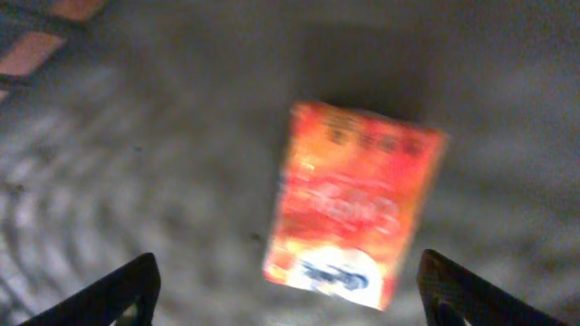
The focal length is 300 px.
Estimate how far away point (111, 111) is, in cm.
14.1
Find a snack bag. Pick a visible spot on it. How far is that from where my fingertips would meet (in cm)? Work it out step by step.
Where the fingertips would meet: pixel (287, 267), depth ≈ 9.5 cm
Snack bag: pixel (359, 167), depth ≈ 10.2 cm
Ahead = object depth − fingertip depth = 10.2 − 9.5 = 0.7 cm
Right of the fingertips ≈ 2.5 cm
Down from the fingertips ≈ -3.2 cm
Total distance = √(ahead² + right² + down²) = √(0.7² + 2.5² + (-3.2)²) = 4.1 cm
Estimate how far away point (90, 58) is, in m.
0.126
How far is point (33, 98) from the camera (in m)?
0.131
